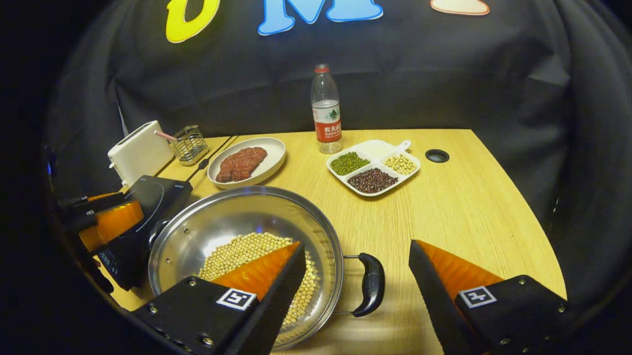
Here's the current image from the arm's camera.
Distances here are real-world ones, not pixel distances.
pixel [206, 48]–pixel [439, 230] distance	82 centimeters.
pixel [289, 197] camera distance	29 centimeters.
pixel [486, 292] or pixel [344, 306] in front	Pixel [486, 292].
